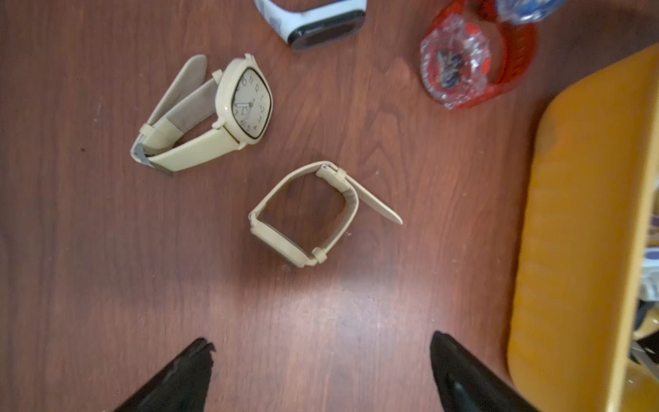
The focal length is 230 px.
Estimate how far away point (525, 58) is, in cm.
14.1
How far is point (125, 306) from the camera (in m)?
0.14
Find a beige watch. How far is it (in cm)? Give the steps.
Position in the image: (236, 95)
Edge pixels: (139, 130), (268, 85)
Size in the image = √((268 − 139)² + (130 − 85)²) = 137 px
True size ≈ 6.8 cm
Distance = focal length × true size / size in the image = 230 × 6.8 / 137 = 11.4 cm
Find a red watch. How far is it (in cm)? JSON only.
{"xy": [456, 56], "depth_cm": 12.1}
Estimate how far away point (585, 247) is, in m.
0.12
